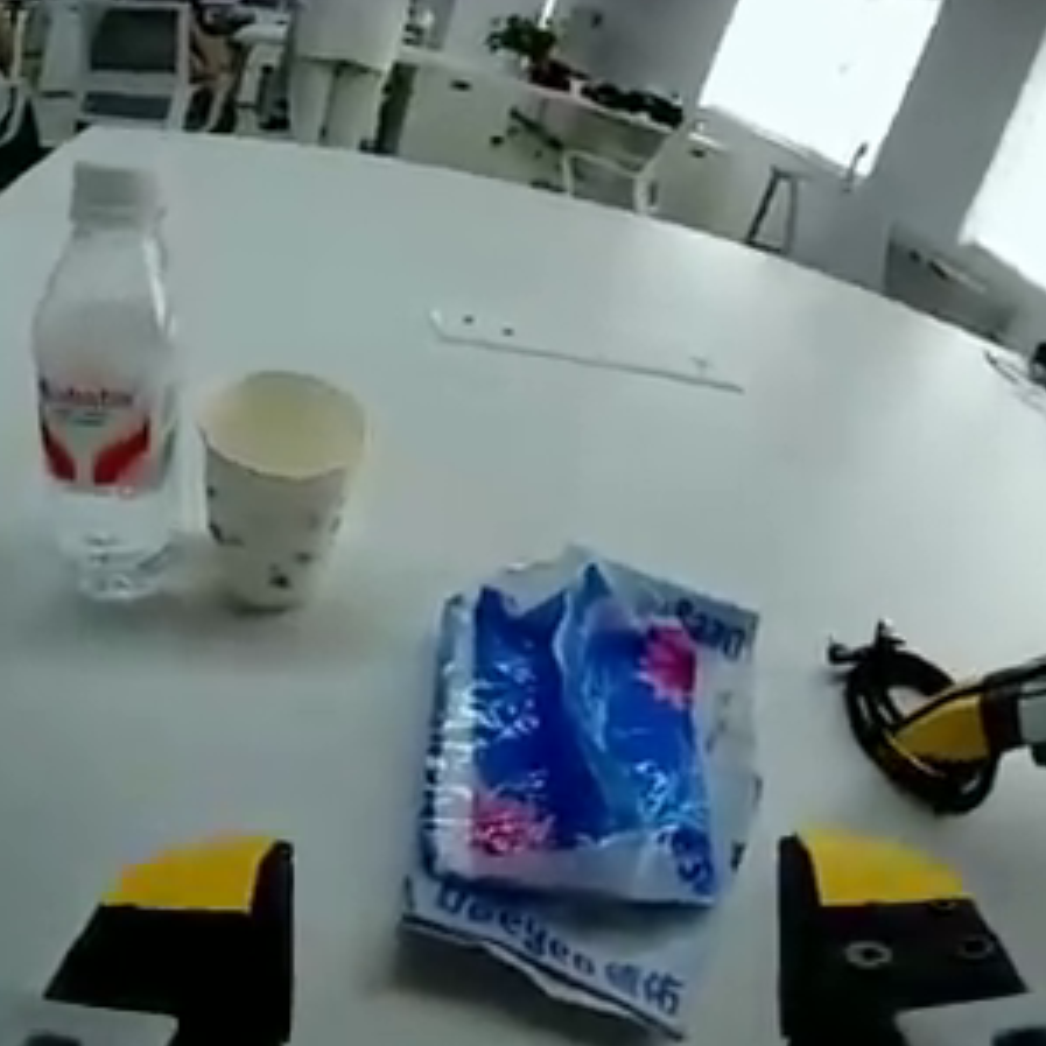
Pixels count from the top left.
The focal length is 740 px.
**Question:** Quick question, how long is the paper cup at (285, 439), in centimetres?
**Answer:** 9.7 centimetres

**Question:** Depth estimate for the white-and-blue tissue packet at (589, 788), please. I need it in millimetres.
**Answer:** 234 millimetres

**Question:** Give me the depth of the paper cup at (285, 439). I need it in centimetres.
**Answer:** 28.5 centimetres

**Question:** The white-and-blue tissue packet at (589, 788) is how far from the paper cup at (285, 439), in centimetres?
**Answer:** 17.8 centimetres

